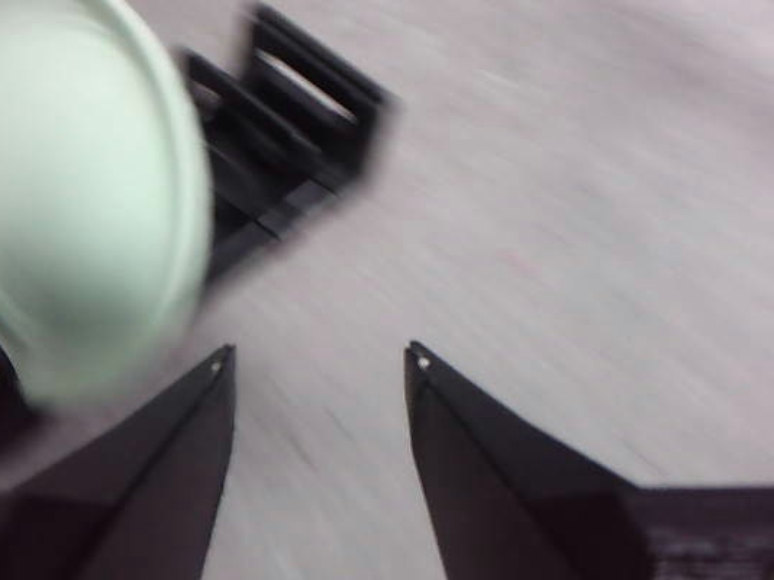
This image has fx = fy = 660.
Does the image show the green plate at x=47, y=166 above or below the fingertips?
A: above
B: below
A
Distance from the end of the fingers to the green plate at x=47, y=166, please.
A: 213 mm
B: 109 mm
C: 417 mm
A
